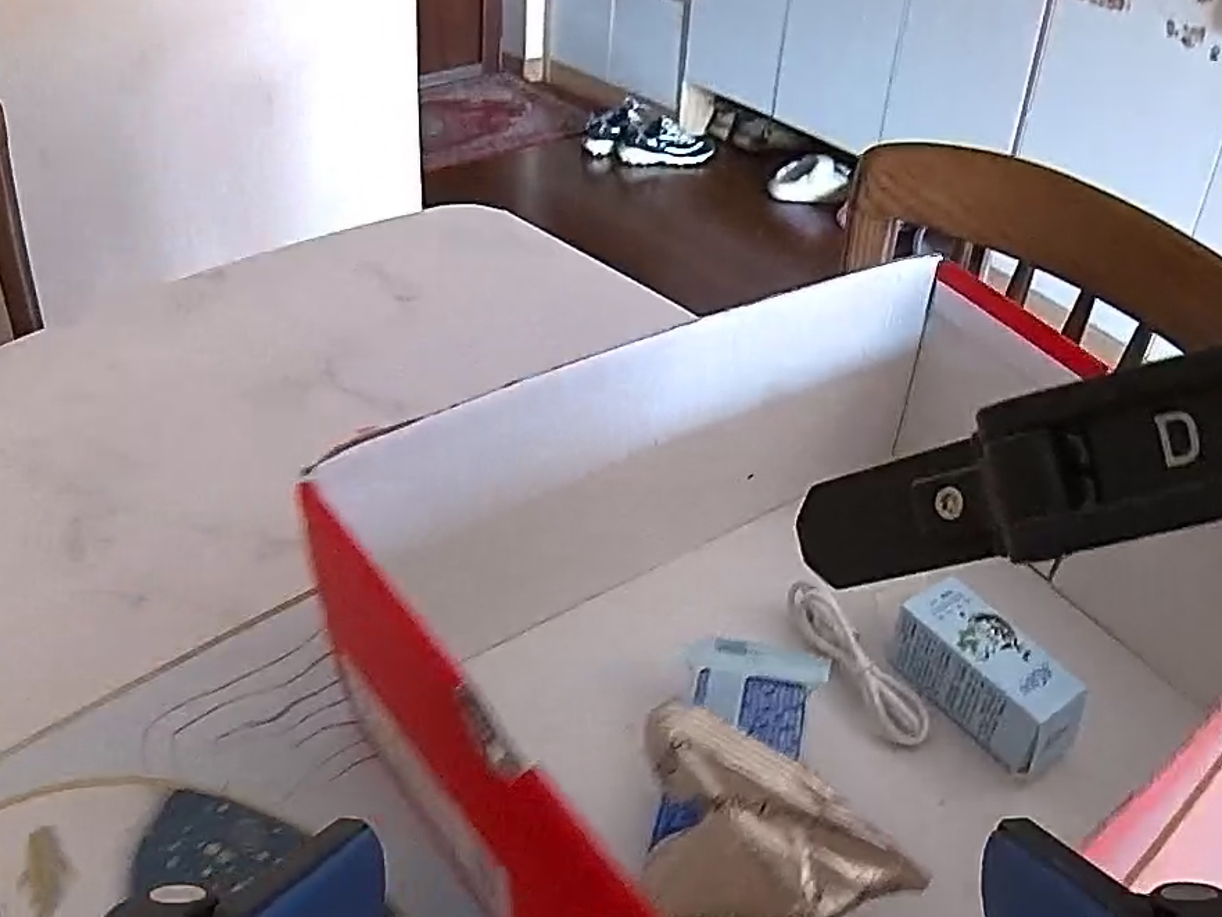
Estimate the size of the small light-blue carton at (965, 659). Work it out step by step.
Physical span: about 7.9 cm
Endpoints: (902, 606), (1069, 746)
Span in the image = sqrt((1069 - 902)^2 + (746 - 606)^2) = 218 px
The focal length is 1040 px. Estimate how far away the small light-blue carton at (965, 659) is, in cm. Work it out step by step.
Depth = focal length * physical span / span in the image = 1040 * 7.9 / 218 = 37.7 cm
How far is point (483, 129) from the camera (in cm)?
259.3
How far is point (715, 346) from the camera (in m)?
0.36
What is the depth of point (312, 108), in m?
1.15
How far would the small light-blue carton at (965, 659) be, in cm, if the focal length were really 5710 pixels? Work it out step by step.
Depth = focal length * physical span / span in the image = 5710 * 7.9 / 218 = 206.9 cm
